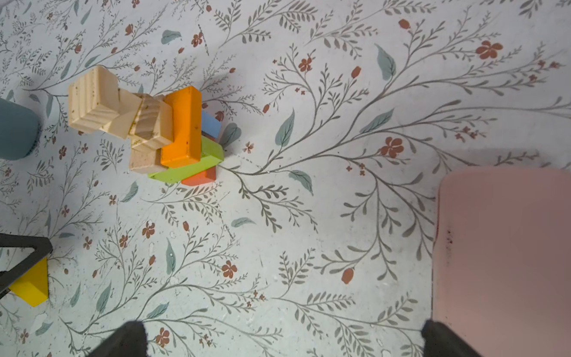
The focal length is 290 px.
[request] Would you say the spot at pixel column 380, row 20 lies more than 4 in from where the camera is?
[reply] yes
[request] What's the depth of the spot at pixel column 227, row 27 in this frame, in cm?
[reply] approximately 30.9 cm
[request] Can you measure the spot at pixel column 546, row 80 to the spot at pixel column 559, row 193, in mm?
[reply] approximately 82 mm
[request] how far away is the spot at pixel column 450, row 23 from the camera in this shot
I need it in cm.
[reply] approximately 21.7 cm
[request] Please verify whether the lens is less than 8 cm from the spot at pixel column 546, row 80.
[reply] no
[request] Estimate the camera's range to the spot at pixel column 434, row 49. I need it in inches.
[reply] approximately 8.6 in
